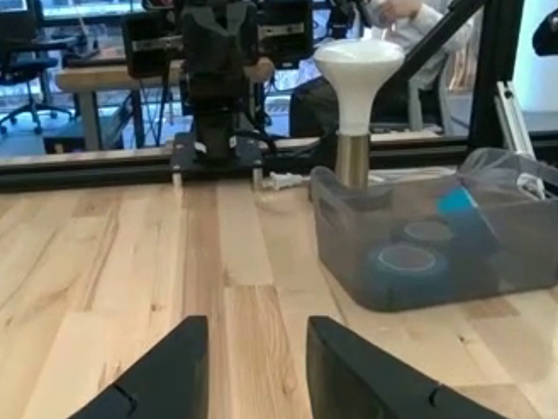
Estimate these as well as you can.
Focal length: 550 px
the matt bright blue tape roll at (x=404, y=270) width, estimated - 0.065 m
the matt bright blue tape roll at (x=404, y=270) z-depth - 0.413 m
